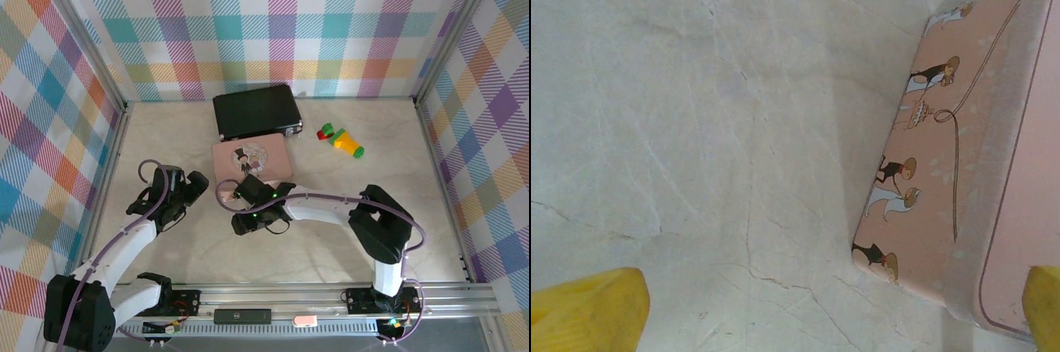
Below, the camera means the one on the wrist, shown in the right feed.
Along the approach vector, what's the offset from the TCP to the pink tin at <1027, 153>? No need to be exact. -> 72 mm.
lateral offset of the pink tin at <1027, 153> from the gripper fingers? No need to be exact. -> Right by 82 mm.
